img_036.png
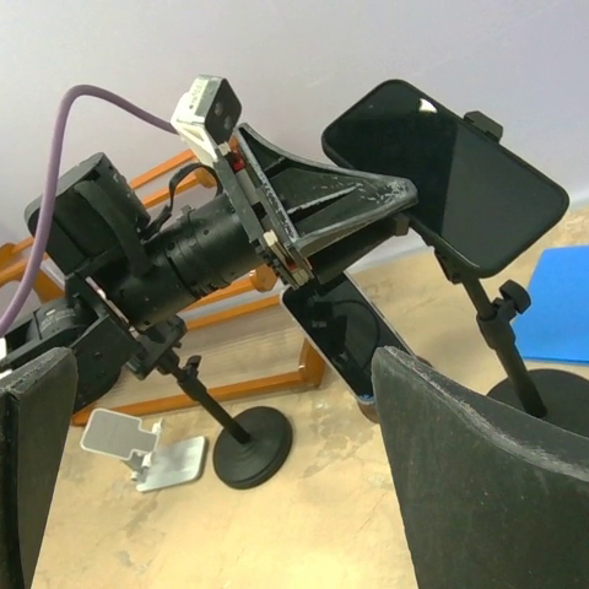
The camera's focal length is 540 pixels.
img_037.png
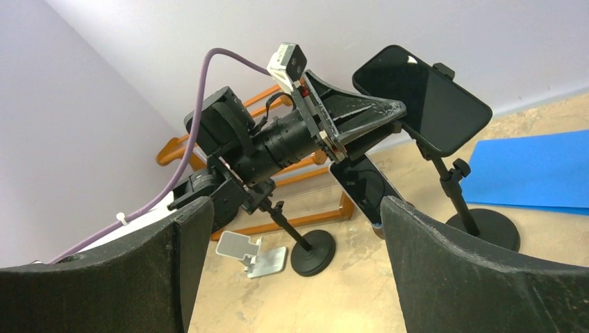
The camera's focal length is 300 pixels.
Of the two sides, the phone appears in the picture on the right.
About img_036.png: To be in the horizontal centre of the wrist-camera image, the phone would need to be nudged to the left.
